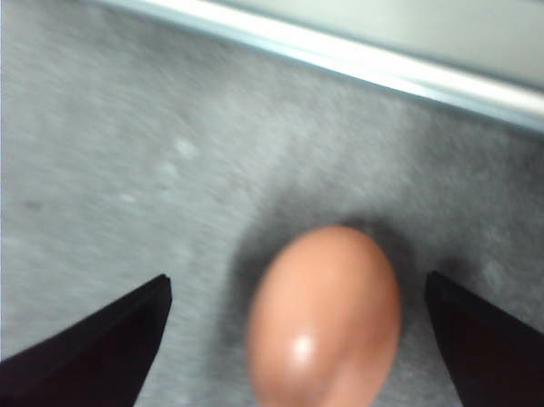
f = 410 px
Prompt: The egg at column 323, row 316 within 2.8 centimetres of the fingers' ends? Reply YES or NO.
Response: YES

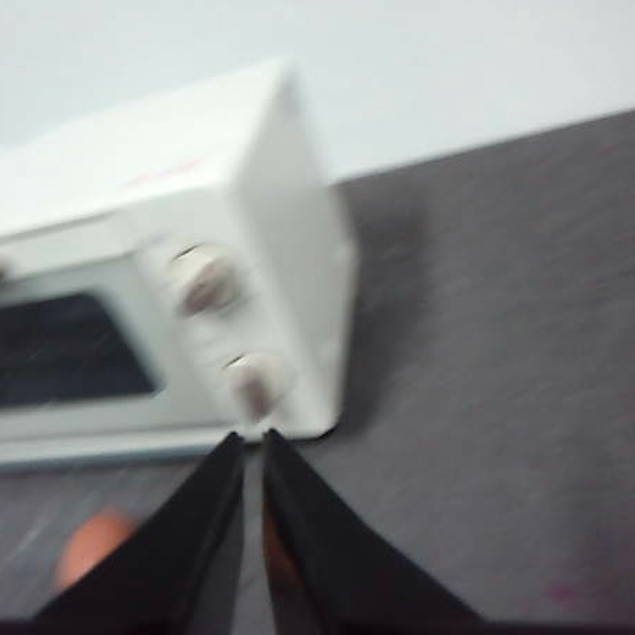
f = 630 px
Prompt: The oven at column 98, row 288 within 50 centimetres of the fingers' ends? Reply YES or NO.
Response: YES

